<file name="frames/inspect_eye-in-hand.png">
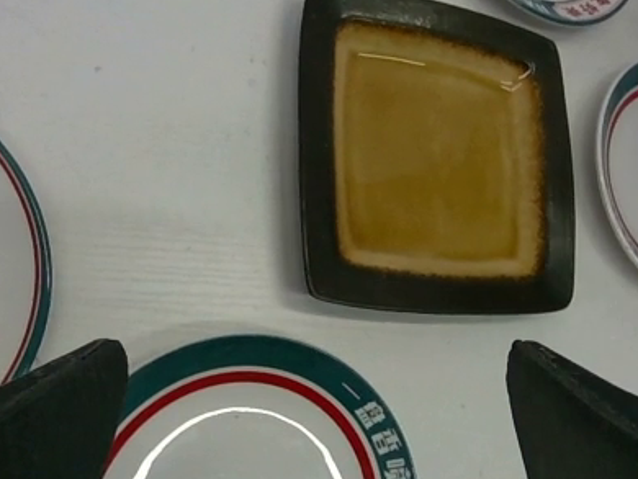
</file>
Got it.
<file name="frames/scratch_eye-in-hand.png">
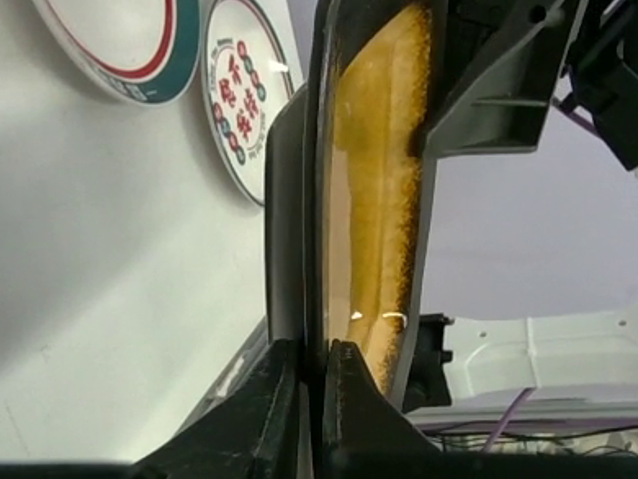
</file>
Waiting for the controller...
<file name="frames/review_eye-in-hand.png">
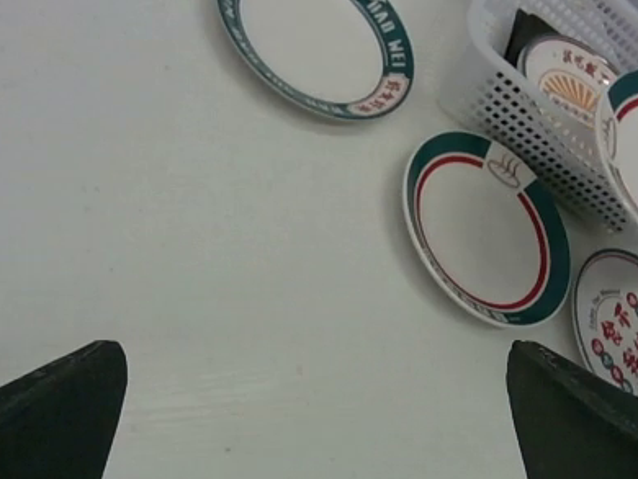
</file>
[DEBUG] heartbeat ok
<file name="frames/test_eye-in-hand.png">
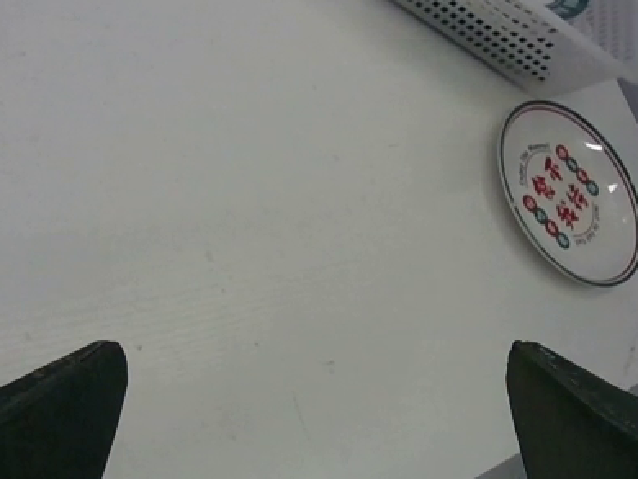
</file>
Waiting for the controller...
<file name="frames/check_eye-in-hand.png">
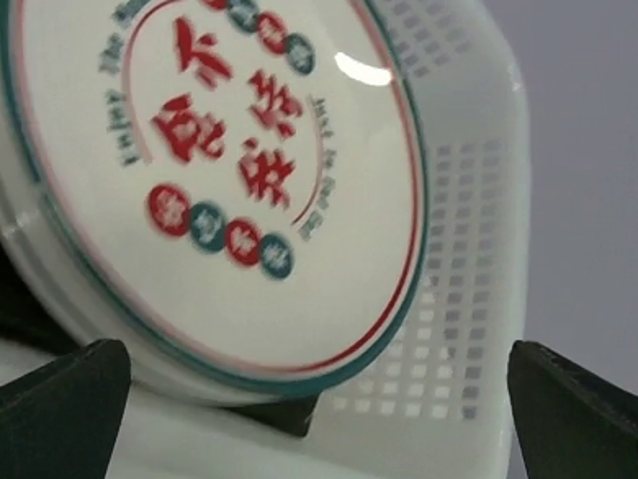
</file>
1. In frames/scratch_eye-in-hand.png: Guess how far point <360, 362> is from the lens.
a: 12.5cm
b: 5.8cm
a
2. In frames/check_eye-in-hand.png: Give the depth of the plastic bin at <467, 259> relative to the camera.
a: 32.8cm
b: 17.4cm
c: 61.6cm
a
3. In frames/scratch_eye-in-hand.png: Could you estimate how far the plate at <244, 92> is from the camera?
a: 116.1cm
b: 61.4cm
b
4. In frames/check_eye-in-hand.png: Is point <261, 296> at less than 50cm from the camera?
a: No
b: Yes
b
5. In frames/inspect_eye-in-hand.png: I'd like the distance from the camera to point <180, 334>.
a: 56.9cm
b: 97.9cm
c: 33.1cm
c
